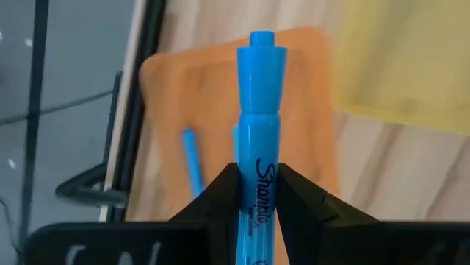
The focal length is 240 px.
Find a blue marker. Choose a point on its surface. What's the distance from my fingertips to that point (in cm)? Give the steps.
Where the fingertips would meet: at (258, 176), depth ≈ 11.0 cm
Blue marker: at (261, 57), depth ≈ 8.4 cm
Ahead = object depth - fingertip depth = 8.4 - 11.0 = -2.6 cm
Right of the fingertips ≈ -0.1 cm
Down from the fingertips ≈ -4.6 cm
Distance = sqrt(ahead^2 + right^2 + down^2) = sqrt((-2.6)^2 + (-0.1)^2 + (-4.6)^2) = 5.3 cm
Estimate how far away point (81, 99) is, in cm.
128.3
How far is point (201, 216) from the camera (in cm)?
6.1
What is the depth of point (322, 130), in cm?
29.5
